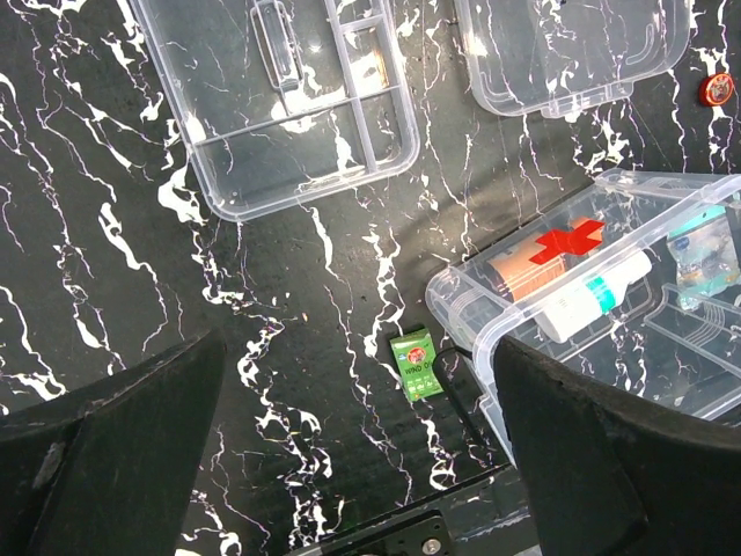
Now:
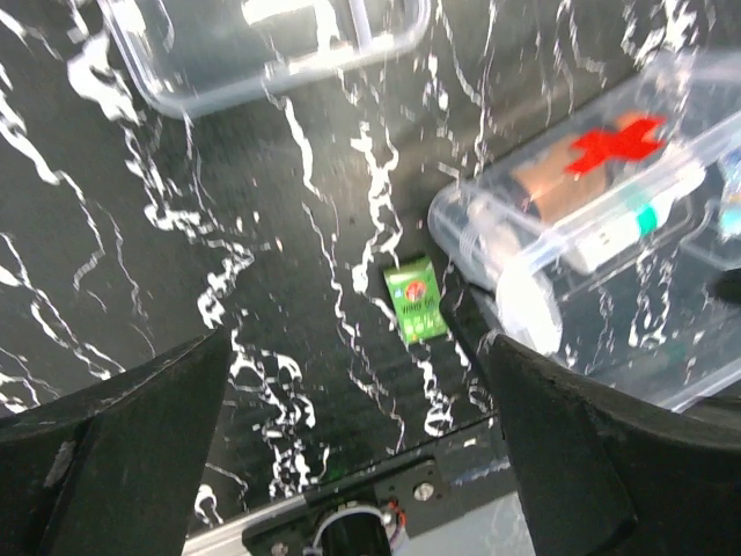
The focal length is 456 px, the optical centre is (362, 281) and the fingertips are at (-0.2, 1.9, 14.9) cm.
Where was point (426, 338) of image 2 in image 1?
[428, 397]
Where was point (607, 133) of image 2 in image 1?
[562, 232]
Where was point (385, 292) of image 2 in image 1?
[391, 356]
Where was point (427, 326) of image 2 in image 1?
[428, 386]
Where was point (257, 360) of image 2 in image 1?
[284, 415]
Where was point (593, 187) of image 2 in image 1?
[554, 273]
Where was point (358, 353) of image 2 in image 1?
[369, 410]
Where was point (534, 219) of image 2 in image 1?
[507, 297]
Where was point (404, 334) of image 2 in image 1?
[408, 392]
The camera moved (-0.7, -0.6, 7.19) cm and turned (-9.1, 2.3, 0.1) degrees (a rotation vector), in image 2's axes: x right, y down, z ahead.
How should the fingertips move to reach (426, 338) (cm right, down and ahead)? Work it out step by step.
Same point in image 1: (428, 397)
Lens distortion: small
Corrected for the turn = (428, 397) rotated by (9.1, -2.3, -0.1) degrees = (408, 322)
Disparity in x = 408 - 426 = -18 px
Pixels from centre = 408 - 362 = 46 px
Depth = (focal length · move right - pixels from centre · move ahead) / disparity = (456 · (-0.7) - 46 · 7.19) / (-18) = (-319.2 - 330.74) / (-18) = -649.94 / (-18) = 36.1 cm
Right of the camera = (x - centre x) · depth / focal length = (426 - 362) · 36.1 / 456 = 5.1 cm
Down from the camera = (y - centre y) · depth / focal length = (338 - 281) · 36.1 / 456 = 4.5 cm
From the fingertips = (right, down, depth) - fingertips = (5.1, 4.5, 36.1) - (-0.2, 1.9, 14.9) = (5.3, 2.6, 21.2) cm
Between the fingers? no
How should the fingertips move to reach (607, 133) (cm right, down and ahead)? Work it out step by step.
Same point in image 1: (562, 232)
Lens distortion: small
Corrected for the turn = (562, 232) rotated by (9.1, -2.3, -0.1) degrees = (546, 158)
Disparity in x = 546 - 607 = -61 px
Pixels from centre = 546 - 362 = 184 px
Depth = (focal length · move right - pixels from centre · move ahead) / disparity = (456 · (-0.7) - 184 · 7.19) / (-61) = (-319.2 - 1322.96) / (-61) = -1642.16 / (-61) = 26.9 cm
Right of the camera ≈ 14.7 cm
Down from the camera ≈ -8.8 cm
From the fingertips = (right, down, depth) - fingertips = (14.7, -8.8, 26.9) - (-0.2, 1.9, 14.9) = (14.9, -10.7, 12.0) cm
Between the fingers? no
